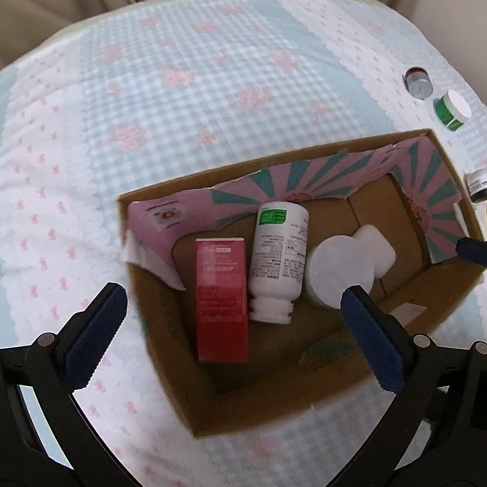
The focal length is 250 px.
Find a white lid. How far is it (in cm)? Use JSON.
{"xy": [339, 264], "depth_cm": 21.1}
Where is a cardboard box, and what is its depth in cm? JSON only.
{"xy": [307, 361], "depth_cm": 18.2}
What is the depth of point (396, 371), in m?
0.055
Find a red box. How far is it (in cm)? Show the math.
Position in the image: (222, 308)
Opposite edges: (196, 300), (246, 299)
Apparent size = √((246 - 196)² + (300 - 299)²) = 50 px
Real size ≈ 4.0 cm
Depth = focal length × real size / apparent size = 250 × 4.0 / 50 = 20.0 cm
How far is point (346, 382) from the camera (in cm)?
13.2
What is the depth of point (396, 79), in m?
0.361
